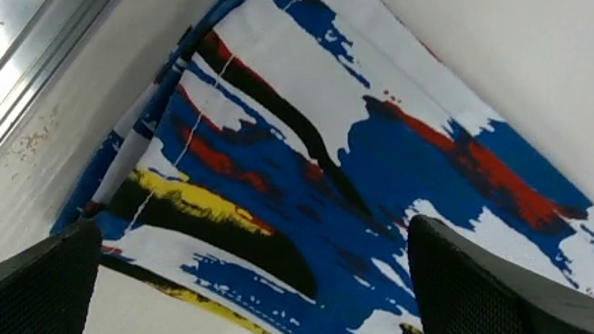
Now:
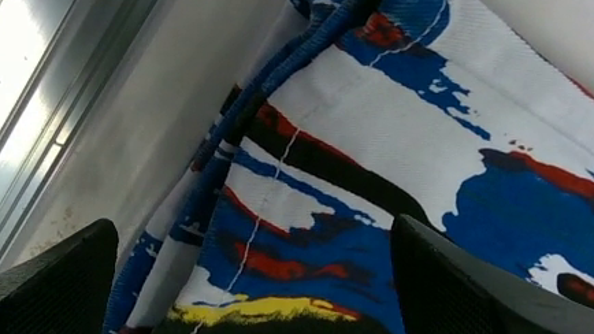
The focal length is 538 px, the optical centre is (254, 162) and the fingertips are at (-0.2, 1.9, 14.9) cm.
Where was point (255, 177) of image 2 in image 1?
[201, 82]
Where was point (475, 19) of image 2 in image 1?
out of view
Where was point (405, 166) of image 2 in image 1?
[309, 100]
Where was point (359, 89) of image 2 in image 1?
[276, 29]
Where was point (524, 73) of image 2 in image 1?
[388, 31]
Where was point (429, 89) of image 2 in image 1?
[324, 38]
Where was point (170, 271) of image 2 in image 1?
[130, 155]
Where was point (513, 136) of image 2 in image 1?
[386, 86]
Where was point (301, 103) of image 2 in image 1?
[236, 34]
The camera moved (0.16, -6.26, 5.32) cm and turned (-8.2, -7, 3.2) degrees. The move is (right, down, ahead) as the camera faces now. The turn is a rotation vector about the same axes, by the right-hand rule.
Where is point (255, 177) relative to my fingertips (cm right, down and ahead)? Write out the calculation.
Match in image 1: (201, 82)
Lens distortion: small
Corrected for the turn = (201, 82) rotated by (8.2, 7, -3.2) degrees = (260, 3)
Shift in y = 3 - 177 = -174 px
Pixels from centre = 3 - 162 = -159 px
Depth = (focal length · move down - pixels from centre · move ahead) / shift = (538 · (-6.26) - (-159) · 5.32) / (-174) = (-3367.88 - (-845.88)) / (-174) = -2522 / (-174) = 14.5 cm
Right of the camera = (x - centre x) · depth / focal length = (255 - 254) · 14.5 / 538 = 0.0 cm
Down from the camera = (y - centre y) · depth / focal length = (177 - 162) · 14.5 / 538 = 0.4 cm
Offset = (right, down, depth) - fingertips = (0.0, 0.4, 14.5) - (-0.2, 1.9, 14.9) = (0.2, -1.5, -0.4) cm
Between the fingers? maybe
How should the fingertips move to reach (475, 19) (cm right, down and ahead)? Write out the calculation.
Match in image 1: out of view, so can't triangulate
Depth ≈ 13.2 cm
Right of the camera = (x - centre x) · depth / focal length = (475 - 254) · 13.2 / 538 = 5.4 cm
Down from the camera = (y - centre y) · depth / focal length = (19 - 162) · 13.2 / 538 = -3.5 cm
Offset = (right, down, depth) - fingertips = (5.4, -3.5, 13.2) - (-0.2, 1.9, 14.9) = (5.6, -5.4, -1.7) cm
Between the fingers? no
